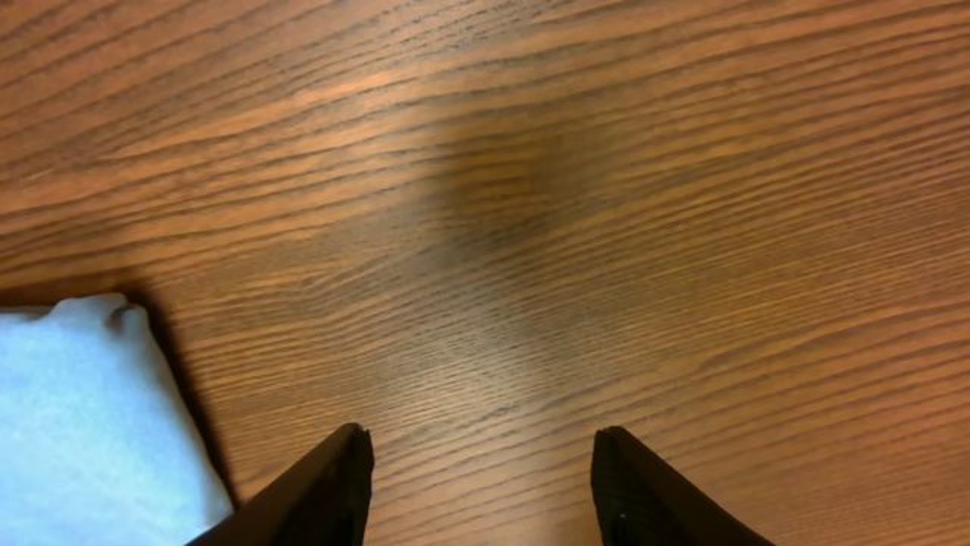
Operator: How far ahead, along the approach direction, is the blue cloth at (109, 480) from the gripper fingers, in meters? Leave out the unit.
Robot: 0.110
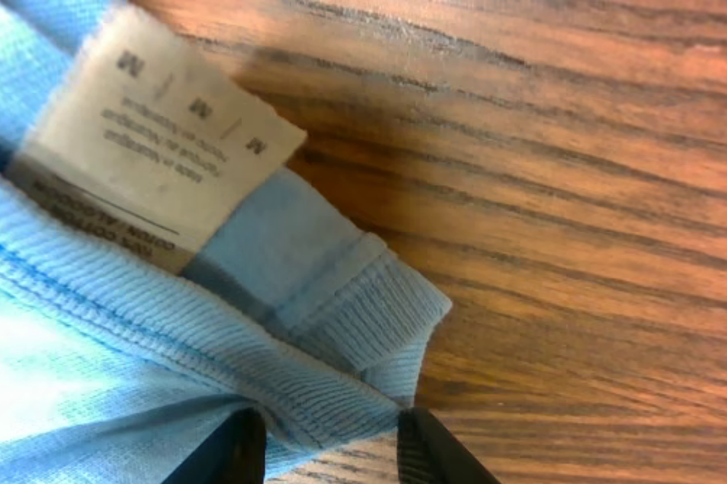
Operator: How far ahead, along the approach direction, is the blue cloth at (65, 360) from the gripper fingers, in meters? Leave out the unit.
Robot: 0.005
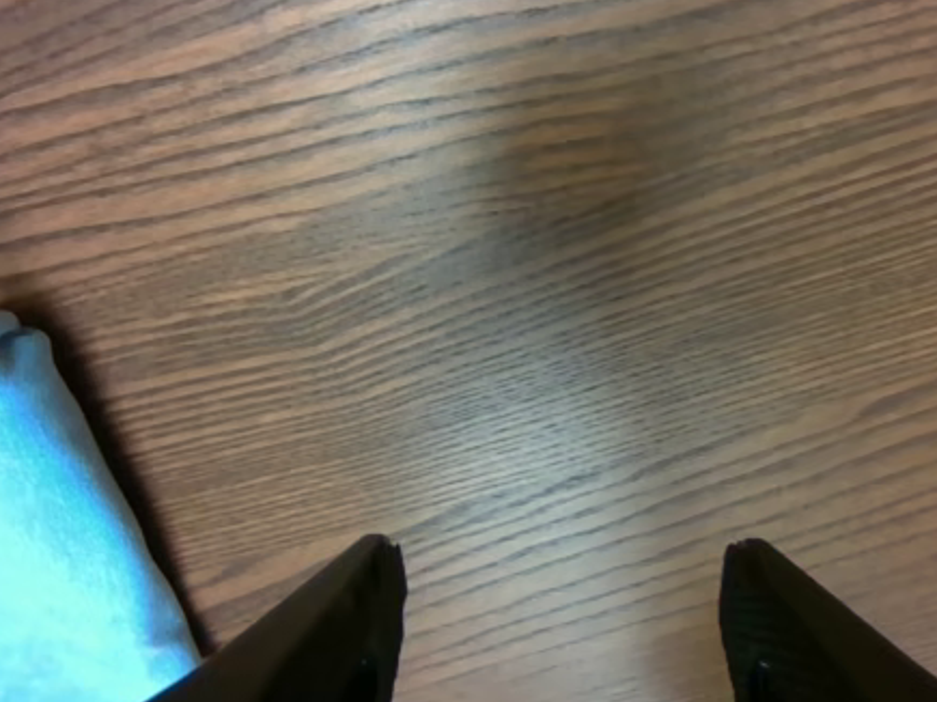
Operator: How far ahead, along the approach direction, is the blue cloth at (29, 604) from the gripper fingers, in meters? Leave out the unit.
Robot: 0.091
